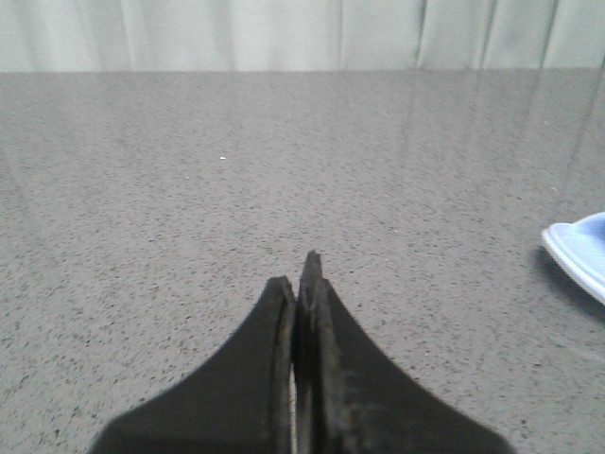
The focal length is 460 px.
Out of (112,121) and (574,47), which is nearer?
(112,121)

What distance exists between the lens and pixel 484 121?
559mm

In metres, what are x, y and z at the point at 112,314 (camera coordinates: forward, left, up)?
(0.306, 0.126, -0.071)

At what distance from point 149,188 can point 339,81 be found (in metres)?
0.35

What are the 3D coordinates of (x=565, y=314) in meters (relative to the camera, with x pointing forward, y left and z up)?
(0.305, -0.171, -0.071)

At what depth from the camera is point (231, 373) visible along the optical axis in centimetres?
7.4

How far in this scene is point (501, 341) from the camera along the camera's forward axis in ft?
0.94

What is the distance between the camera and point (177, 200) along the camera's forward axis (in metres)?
0.42

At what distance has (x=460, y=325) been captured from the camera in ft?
0.97

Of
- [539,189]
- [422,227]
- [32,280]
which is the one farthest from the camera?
[539,189]

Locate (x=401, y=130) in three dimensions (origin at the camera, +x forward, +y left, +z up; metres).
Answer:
(0.538, -0.114, 0.087)

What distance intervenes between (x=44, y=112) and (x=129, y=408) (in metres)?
0.47

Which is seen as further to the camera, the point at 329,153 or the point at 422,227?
the point at 329,153

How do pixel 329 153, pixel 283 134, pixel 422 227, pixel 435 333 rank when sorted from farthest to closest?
1. pixel 283 134
2. pixel 329 153
3. pixel 422 227
4. pixel 435 333

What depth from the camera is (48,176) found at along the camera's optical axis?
0.46m

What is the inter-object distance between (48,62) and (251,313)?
2.445 feet

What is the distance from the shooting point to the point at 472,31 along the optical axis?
68.3 centimetres

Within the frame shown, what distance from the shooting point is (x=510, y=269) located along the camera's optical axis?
1.118 feet

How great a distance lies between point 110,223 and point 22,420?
176mm

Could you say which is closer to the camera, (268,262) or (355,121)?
(268,262)

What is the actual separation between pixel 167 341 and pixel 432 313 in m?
0.17

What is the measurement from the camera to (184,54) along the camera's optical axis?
69.8 cm

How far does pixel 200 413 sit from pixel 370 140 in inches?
18.83
